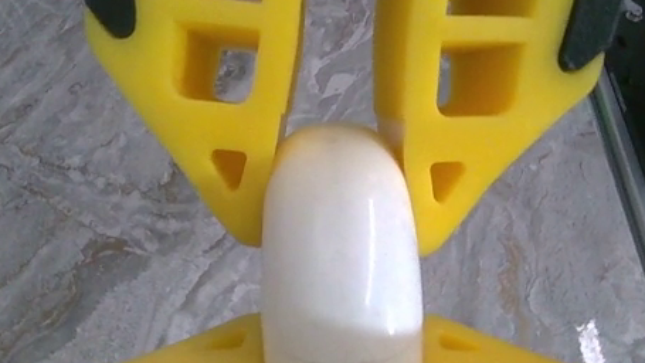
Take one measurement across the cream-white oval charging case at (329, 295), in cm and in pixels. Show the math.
Actual size: about 1.9 cm
Edges: (262, 295), (421, 295)
Size in pixels = 421 - 262 = 159 px
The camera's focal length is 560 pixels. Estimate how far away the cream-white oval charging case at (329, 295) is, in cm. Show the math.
Distance from the camera = focal length * actual size / size in pixels = 560 * 1.9 / 159 = 6.7 cm
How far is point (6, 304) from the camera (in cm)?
36.0
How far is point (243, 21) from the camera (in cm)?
6.7
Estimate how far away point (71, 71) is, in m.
0.51
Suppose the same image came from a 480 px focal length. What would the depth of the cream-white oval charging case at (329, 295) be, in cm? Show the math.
Distance from the camera = focal length * actual size / size in pixels = 480 * 1.9 / 159 = 5.7 cm
